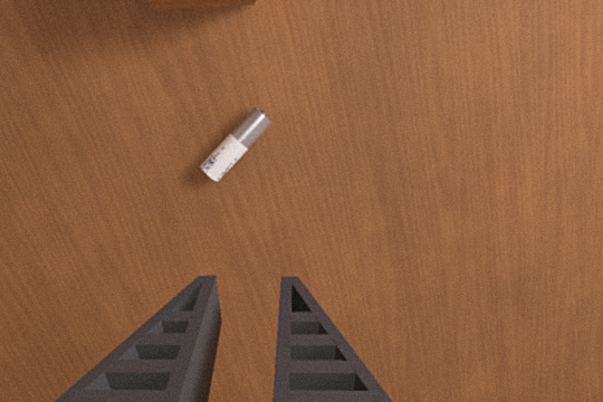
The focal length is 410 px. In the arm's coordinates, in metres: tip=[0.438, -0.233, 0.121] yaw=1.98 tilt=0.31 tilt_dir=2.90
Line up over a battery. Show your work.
Battery: at (236, 144)
Where the gripper would land: (227, 150)
Error right in the image: about 0.006 m
Error up in the image: about 0.003 m
Image right, in the arm's axes = (cos(yaw), sin(yaw)) = (cos(1.98), sin(1.98)) = (-0.398, 0.917)
Image up, in the arm's axes = (-sin(yaw), cos(yaw)) = (-0.917, -0.398)
Move = error right * image right + error up * image up = 0.006 * (-0.398, 0.917) + 0.003 * (-0.917, -0.398) = (-0.005, 0.004) m
New position = tip + move = (0.438, -0.233) + (-0.005, 0.004) = (0.433, -0.229) m
Distance to move = sqrt((-0.005)^2 + 0.004^2) = 0.006 m
Lined up before the move (within 0.02 m)? 0.006 < 0.02, so yes
